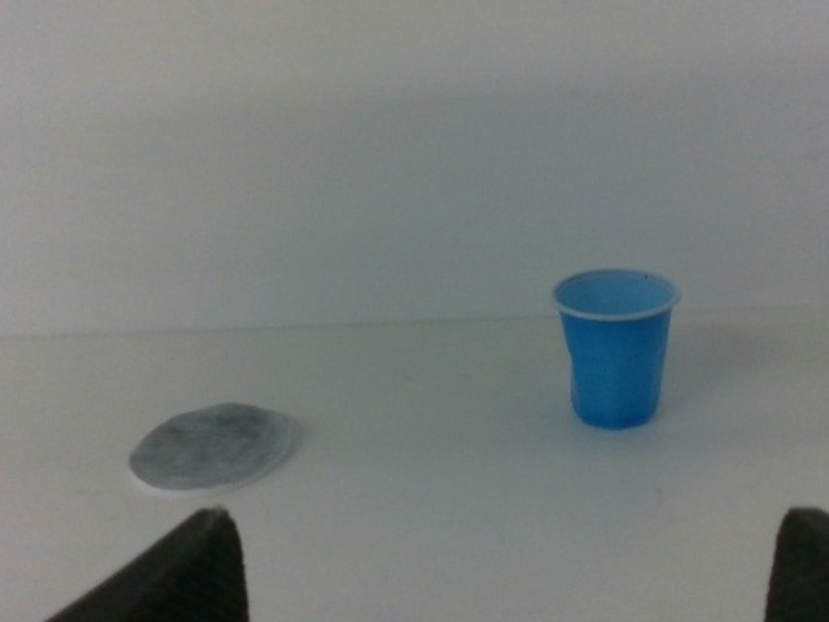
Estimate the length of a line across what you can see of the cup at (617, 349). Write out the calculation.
Physical span ≈ 9.3 cm
Edges: (617, 270), (617, 427)
Span in pixels = 427 - 270 = 157 px
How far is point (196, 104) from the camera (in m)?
0.604
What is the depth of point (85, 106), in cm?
61.0
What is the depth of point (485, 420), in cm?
52.4
